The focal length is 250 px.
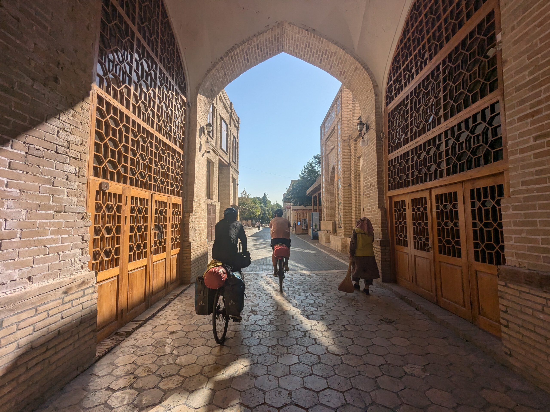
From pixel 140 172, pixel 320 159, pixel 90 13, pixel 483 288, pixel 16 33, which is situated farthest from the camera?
pixel 320 159

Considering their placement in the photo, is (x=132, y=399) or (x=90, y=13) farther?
(x=90, y=13)

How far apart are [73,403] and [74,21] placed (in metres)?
3.47

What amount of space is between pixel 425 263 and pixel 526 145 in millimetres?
2598

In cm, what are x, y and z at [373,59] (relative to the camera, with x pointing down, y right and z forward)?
(-357, 240, 609)

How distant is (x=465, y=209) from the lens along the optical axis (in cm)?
345

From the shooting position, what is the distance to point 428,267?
14.1 ft

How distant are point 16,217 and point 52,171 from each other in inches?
19.8

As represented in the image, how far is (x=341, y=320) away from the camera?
377 cm

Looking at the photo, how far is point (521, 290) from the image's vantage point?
2.38 m

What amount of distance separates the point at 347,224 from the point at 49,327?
10.8m

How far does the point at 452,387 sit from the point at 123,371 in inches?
123

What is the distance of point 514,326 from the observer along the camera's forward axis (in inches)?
96.4

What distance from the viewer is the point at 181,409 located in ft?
6.49

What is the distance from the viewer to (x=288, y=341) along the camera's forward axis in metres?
3.12

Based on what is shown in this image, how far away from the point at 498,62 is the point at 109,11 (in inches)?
185

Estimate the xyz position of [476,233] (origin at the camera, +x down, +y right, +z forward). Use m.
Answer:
(0.36, 2.65, 3.29)

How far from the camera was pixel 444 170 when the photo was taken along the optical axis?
3.84 m

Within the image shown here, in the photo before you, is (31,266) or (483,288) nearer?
(31,266)

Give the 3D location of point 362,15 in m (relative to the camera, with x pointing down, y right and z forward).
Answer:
(-4.43, 2.04, 5.79)

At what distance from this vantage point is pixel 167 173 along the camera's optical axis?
16.5 ft

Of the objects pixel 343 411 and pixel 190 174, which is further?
pixel 190 174

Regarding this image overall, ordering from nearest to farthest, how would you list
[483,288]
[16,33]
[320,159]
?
1. [16,33]
2. [483,288]
3. [320,159]
